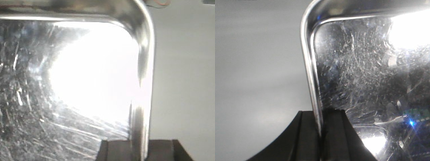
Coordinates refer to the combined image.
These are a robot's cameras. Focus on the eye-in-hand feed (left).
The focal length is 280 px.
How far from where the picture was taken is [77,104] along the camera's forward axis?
0.18 metres

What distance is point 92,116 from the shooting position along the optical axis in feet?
0.57

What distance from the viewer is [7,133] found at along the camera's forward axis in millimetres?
178

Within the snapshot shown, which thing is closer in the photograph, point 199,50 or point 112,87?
point 112,87

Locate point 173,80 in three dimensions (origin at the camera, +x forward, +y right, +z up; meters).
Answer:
(1.731, 0.416, -0.004)

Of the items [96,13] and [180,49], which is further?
[180,49]

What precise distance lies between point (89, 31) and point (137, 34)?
34 millimetres

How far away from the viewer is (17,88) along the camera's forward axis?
0.19 meters

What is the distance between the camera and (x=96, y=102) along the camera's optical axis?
17.7 cm

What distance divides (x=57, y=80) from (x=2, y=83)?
0.04 m

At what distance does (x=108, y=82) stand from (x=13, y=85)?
0.200ft

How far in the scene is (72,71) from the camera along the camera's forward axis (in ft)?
0.60

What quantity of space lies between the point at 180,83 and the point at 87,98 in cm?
158.0

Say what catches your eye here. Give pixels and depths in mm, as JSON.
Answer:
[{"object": "tray", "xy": [38, 98], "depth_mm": 183}]

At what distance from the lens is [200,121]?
1.40 metres

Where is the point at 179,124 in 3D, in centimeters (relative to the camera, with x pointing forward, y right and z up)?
(145.8, 38.1, -23.3)

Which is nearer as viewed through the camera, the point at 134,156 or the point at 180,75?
the point at 134,156

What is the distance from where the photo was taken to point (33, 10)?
19.4 centimetres
